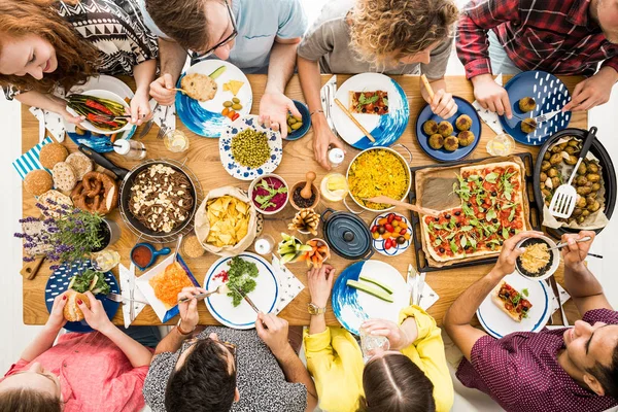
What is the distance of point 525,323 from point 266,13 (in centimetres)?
218

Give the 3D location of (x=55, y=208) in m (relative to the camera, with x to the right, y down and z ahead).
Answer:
(-1.35, 0.01, 1.98)

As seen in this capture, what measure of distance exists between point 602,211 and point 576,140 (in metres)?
0.41

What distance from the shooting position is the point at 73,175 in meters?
2.01

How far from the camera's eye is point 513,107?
6.93 ft

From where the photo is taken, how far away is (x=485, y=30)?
222 cm

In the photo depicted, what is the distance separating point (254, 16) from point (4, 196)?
9.55 feet

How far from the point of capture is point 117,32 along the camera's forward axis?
1893 millimetres

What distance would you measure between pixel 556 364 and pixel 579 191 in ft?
3.03

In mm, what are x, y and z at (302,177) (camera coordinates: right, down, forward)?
(-37, -158, 2080)

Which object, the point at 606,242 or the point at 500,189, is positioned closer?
the point at 500,189

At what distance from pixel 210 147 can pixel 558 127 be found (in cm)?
195

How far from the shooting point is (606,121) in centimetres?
331

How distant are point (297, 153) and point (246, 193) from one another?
14.0 inches

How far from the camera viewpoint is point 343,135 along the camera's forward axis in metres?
2.07

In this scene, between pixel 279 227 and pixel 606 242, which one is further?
pixel 606 242

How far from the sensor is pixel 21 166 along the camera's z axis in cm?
204

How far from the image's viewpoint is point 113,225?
1.99 metres

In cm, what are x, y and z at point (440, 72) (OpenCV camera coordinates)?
(72, -74, 206)

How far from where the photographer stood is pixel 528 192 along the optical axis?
2096 millimetres
